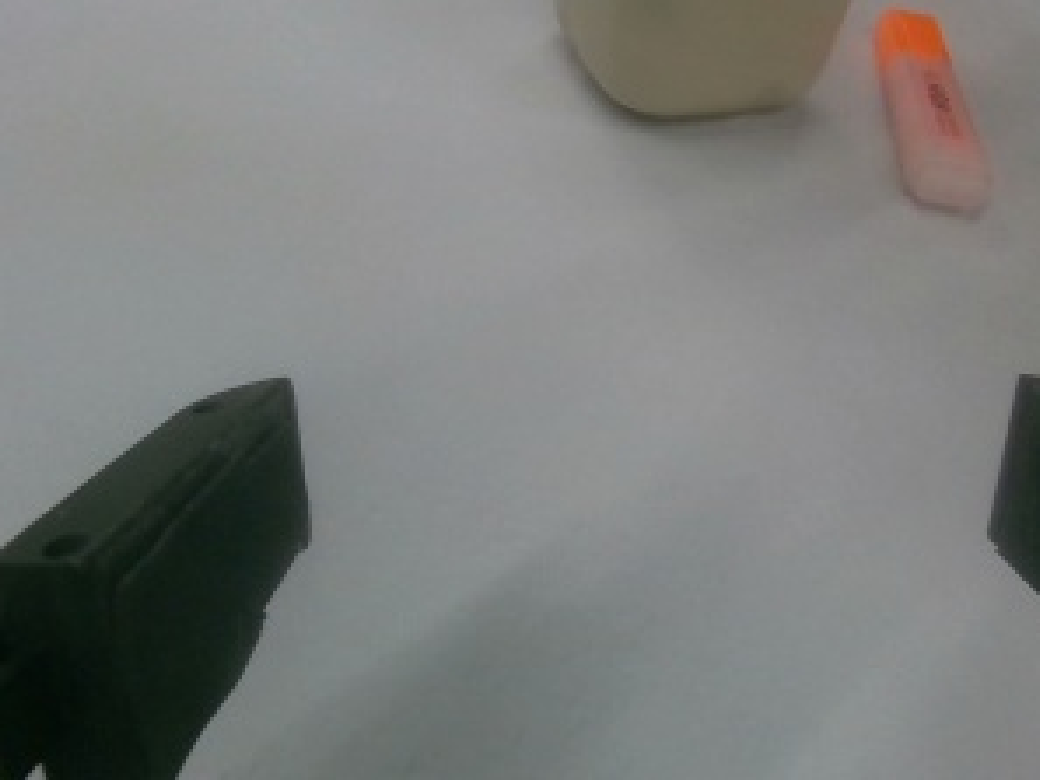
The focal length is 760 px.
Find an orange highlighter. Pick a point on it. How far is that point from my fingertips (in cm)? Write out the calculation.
Where the fingertips would meet: pixel (640, 411), depth ≈ 11.4 cm
Orange highlighter: pixel (936, 141), depth ≈ 23.8 cm
Forward = object depth - fingertip depth = 23.8 - 11.4 = 12.4 cm
Right of the fingertips ≈ 10.4 cm
Down from the fingertips ≈ -7.7 cm
Total distance = sqrt(forward^2 + right^2 + down^2) = sqrt(12.4^2 + 10.4^2 + (-7.7)^2) = 17.9 cm
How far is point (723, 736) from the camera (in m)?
0.130
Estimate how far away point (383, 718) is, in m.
0.126
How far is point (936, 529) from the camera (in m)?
0.162
